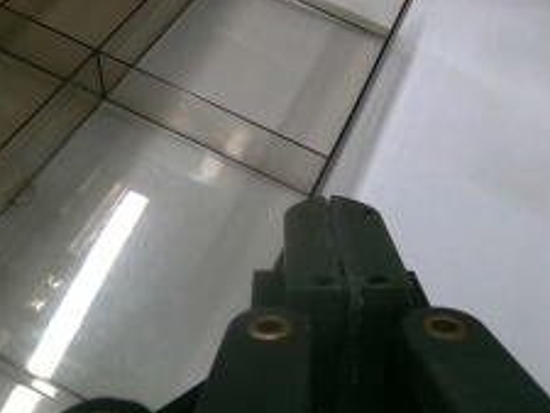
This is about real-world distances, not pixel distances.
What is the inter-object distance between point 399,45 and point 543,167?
6.3 cm

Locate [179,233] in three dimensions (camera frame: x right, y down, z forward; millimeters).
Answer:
(-24, 7, 134)

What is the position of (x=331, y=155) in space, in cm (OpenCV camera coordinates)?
(1.6, -1.5, 15.3)

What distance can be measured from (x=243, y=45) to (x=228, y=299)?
0.286 feet

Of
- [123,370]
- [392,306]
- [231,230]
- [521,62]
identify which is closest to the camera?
[392,306]

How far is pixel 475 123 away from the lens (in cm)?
17.1

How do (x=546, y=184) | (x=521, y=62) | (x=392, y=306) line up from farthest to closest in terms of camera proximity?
(x=521, y=62) > (x=546, y=184) > (x=392, y=306)

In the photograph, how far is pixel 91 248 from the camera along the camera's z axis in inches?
5.04

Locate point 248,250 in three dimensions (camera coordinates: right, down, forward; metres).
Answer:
(-0.007, 0.011, 0.135)

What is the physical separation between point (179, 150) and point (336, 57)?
0.07 meters

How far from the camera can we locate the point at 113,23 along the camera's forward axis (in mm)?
168

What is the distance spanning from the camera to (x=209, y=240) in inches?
5.29

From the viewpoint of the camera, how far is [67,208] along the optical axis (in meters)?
0.13

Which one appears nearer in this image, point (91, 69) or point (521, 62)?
point (91, 69)

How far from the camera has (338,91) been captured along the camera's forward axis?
0.17 m

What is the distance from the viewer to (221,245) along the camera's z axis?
0.13m

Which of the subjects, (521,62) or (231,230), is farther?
(521,62)

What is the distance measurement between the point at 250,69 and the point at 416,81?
5.6 cm

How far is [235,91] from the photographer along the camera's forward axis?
6.36 inches

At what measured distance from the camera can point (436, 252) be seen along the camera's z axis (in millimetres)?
143

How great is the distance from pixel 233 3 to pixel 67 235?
0.10 metres

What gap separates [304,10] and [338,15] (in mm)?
12

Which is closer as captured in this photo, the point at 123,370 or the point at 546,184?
the point at 123,370
